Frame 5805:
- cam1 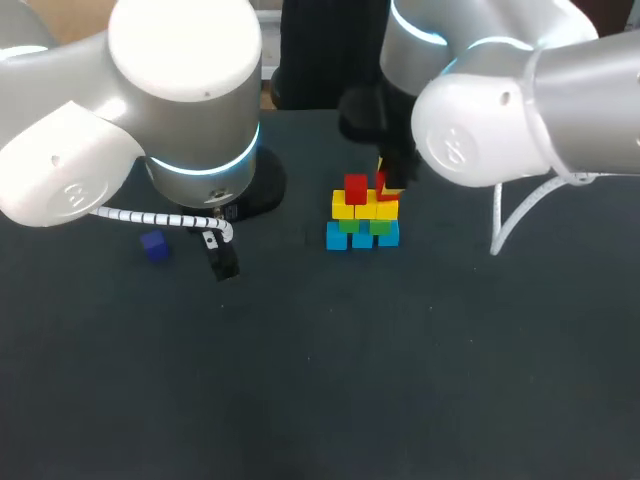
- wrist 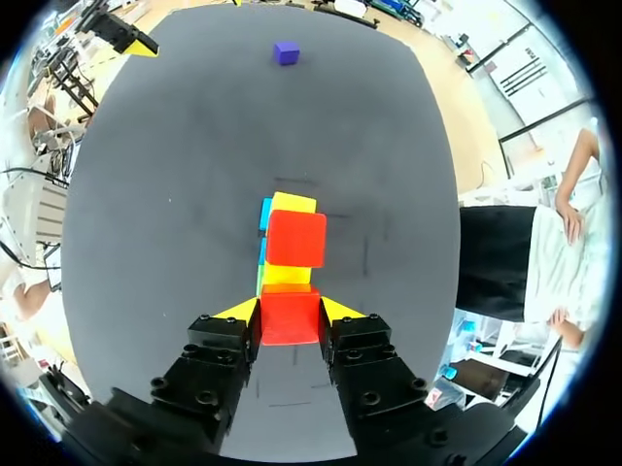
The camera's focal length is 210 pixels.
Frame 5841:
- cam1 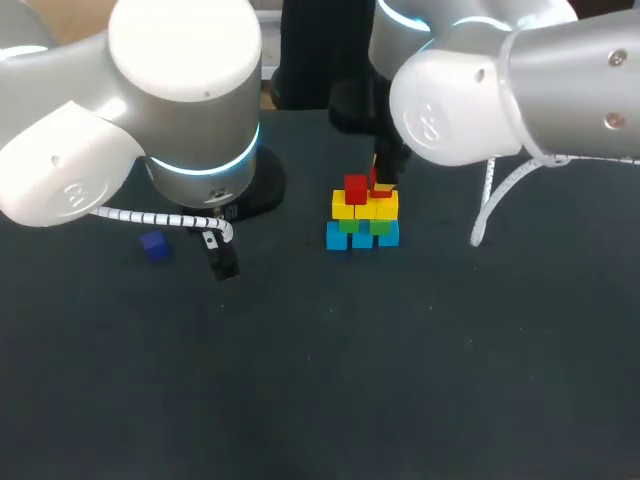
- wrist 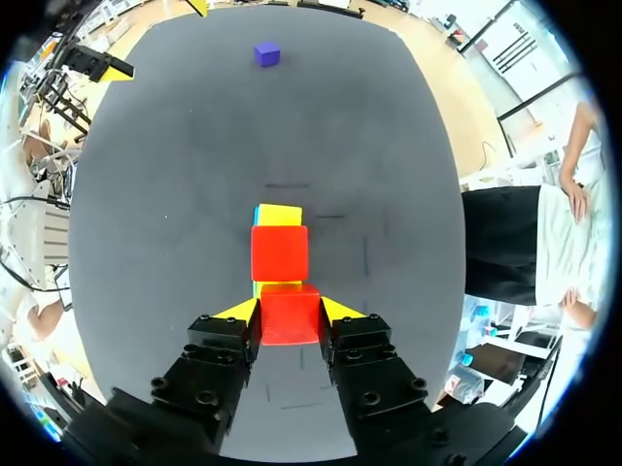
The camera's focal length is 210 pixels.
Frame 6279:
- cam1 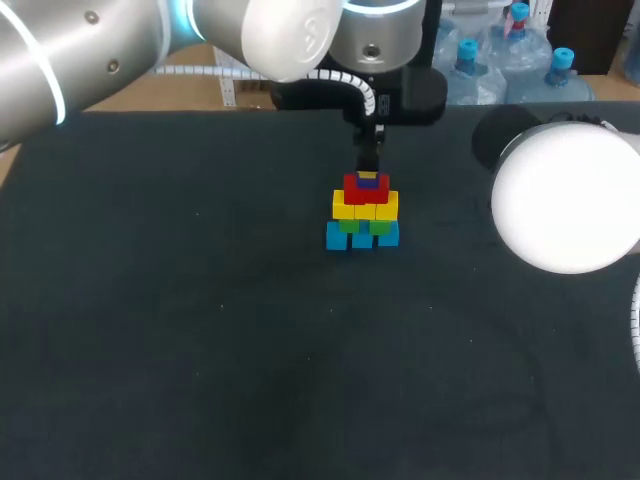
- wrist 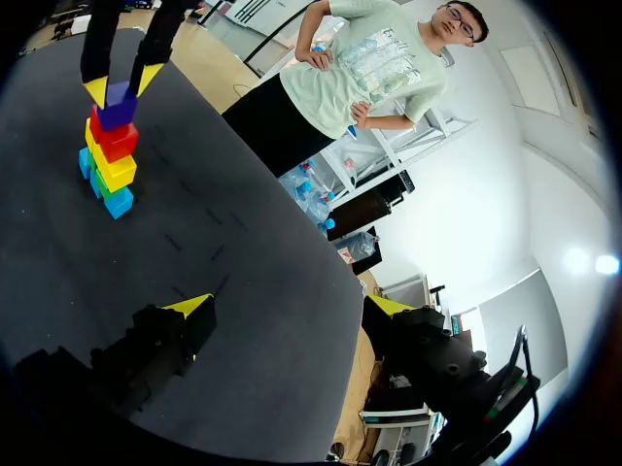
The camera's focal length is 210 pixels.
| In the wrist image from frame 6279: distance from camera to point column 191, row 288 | 0.234 meters |
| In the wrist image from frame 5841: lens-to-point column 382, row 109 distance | 0.269 meters |
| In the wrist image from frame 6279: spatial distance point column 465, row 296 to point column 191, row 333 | 3.131 meters |
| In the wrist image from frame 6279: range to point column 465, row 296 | 1.965 meters |
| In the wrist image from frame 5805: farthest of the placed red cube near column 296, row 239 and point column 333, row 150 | point column 333, row 150 |
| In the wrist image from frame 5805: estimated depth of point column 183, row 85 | 0.219 meters |
